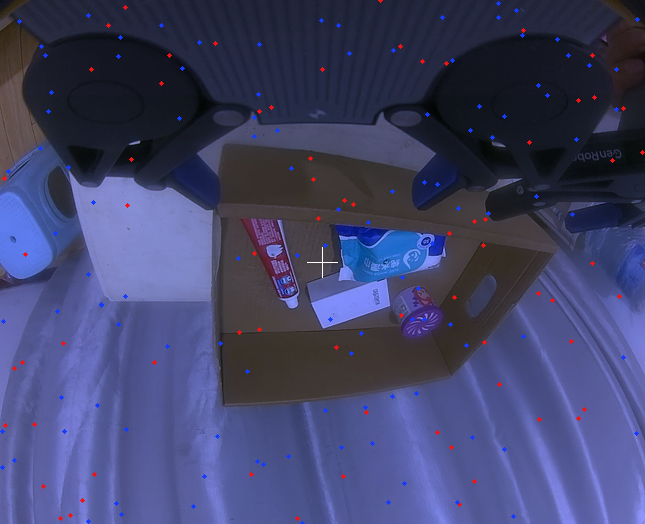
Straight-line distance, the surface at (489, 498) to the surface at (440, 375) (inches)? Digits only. 11.6
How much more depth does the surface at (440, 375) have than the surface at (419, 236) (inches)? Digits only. 6.3
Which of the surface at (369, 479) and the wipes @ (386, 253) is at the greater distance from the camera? surface at (369, 479)
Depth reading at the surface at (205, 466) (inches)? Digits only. 14.8
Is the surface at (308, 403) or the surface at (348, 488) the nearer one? surface at (348, 488)
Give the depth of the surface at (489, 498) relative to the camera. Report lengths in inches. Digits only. 15.2
